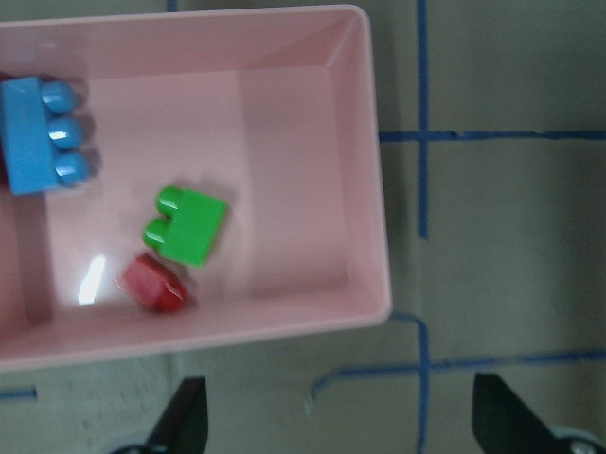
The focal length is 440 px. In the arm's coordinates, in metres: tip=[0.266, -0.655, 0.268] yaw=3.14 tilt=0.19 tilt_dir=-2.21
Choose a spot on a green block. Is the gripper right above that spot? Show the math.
Green block: at (182, 238)
Going straight down, the gripper lands at: (291, 304)
Gap right in the image ≈ -0.093 m
Gap up in the image ≈ 0.059 m
Image right, in the arm's axes = (cos(yaw), sin(yaw)) = (cos(3.14), sin(3.14)) = (-1.000, 0.002)
Image up, in the arm's axes = (-sin(yaw), cos(yaw)) = (-0.002, -1.000)
Move = gap right × image right + gap up × image up = -0.093 × (-1.000, 0.002) + 0.059 × (-0.002, -1.000) = (0.093, -0.059) m
Goal = tip + move = (0.266, -0.655) + (0.093, -0.059) = (0.359, -0.714) m
Length of the move = √(0.093² + (-0.059)²) = 0.110 m
Lined up (within 0.02 m)? 0.110 ≥ 0.02, so no
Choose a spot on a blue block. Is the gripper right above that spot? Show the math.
Blue block: at (36, 137)
Going straight down, the gripper lands at: (291, 304)
Gap right in the image ≈ -0.211 m
Gap up in the image ≈ 0.147 m
Image right, in the arm's axes = (cos(yaw), sin(yaw)) = (cos(3.14), sin(3.14)) = (-1.000, 0.002)
Image up, in the arm's axes = (-sin(yaw), cos(yaw)) = (-0.002, -1.000)
Move = gap right × image right + gap up × image up = -0.211 × (-1.000, 0.002) + 0.147 × (-0.002, -1.000) = (0.211, -0.147) m
Goal = tip + move = (0.266, -0.655) + (0.211, -0.147) = (0.477, -0.802) m
Length of the move = √(0.211² + (-0.147)²) = 0.257 m
Lined up (within 0.02 m)? 0.257 ≥ 0.02, so no
